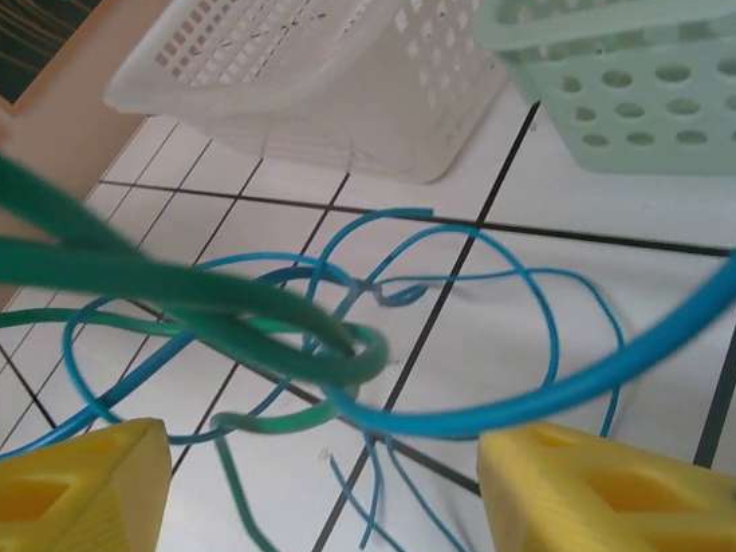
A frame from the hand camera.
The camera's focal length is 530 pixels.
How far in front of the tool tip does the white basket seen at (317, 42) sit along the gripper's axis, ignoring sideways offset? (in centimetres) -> 37.9 centimeters
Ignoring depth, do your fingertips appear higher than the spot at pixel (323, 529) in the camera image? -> yes
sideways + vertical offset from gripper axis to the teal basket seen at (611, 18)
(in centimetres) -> right: 7.6 centimeters and up: 6.5 centimeters
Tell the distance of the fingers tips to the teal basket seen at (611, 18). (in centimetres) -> 12.9 centimeters
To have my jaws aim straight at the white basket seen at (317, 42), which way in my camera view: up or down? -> up
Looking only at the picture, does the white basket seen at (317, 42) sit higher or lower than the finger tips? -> higher
